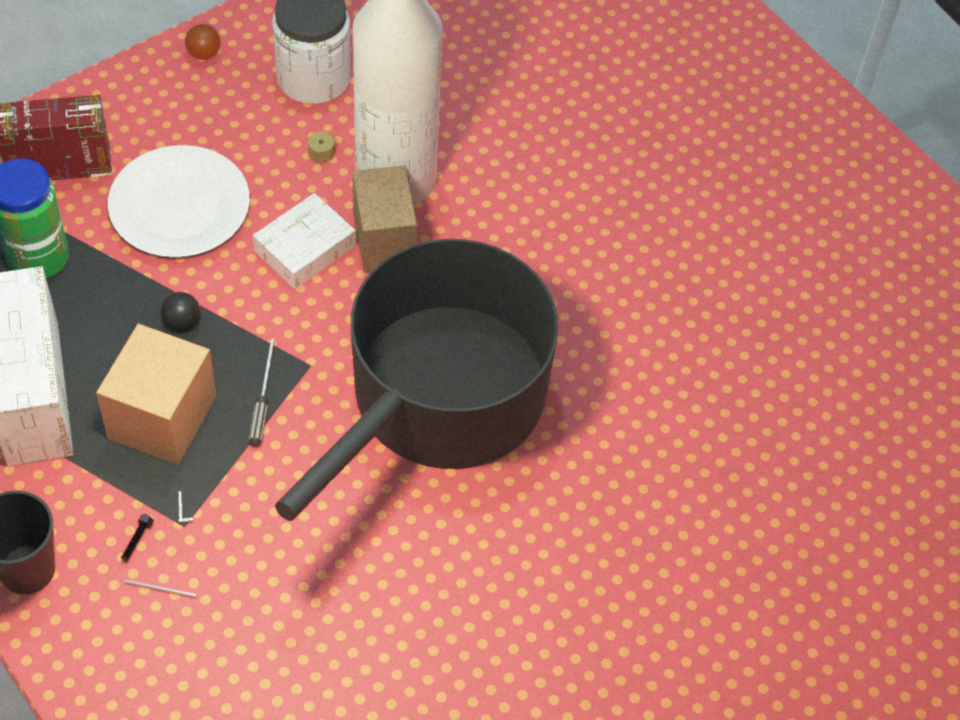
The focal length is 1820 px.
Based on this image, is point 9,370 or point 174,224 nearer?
point 9,370

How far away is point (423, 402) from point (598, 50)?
1.709 feet

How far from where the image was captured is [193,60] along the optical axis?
206.3cm

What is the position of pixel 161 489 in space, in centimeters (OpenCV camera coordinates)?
(-30.8, 12.5, 176.3)

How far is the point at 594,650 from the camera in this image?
1.69 meters

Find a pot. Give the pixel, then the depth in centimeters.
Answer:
(443, 356), 185.7 centimeters

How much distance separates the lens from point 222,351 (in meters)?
1.85

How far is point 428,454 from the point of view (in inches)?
69.66

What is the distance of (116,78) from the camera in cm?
204.4

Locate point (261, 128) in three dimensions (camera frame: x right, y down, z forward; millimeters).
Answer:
(-242, -256, 2014)

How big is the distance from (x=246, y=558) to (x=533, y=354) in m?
0.36

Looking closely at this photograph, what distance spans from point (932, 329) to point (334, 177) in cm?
65.8

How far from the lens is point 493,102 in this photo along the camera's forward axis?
6.724 feet

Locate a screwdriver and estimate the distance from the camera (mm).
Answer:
[260, 408], 1803 mm

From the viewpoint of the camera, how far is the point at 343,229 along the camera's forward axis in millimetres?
1907

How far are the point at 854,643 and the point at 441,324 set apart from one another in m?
0.52

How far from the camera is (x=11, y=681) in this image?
8.103 ft

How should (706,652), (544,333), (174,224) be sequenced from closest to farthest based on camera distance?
(706,652)
(544,333)
(174,224)

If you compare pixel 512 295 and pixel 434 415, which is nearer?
pixel 434 415
